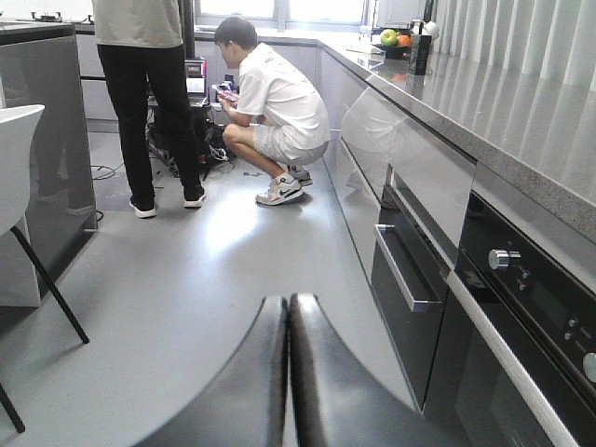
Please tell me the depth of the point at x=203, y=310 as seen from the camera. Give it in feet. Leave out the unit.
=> 5.6
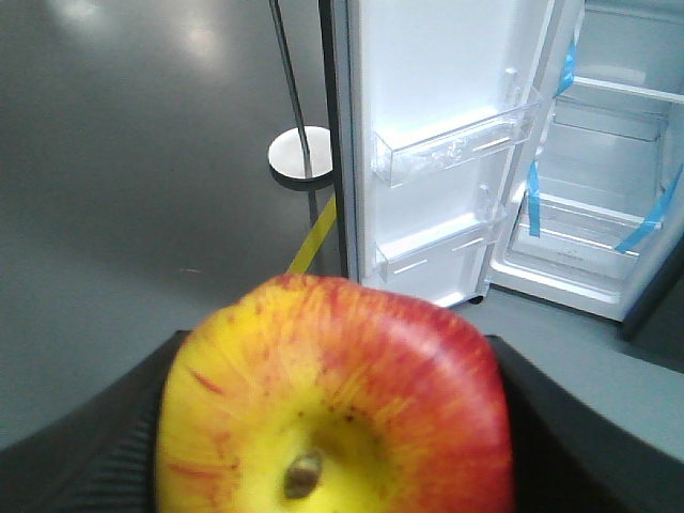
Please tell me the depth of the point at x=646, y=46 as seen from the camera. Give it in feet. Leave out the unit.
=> 4.3
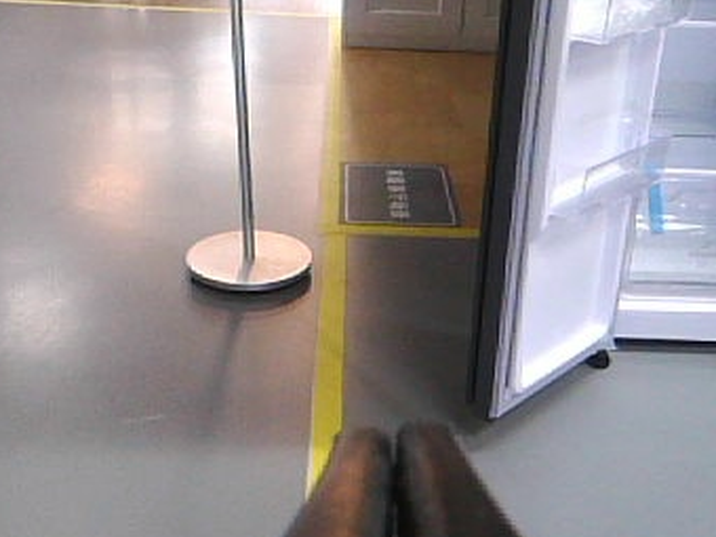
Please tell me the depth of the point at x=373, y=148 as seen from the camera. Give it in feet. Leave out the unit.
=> 10.2
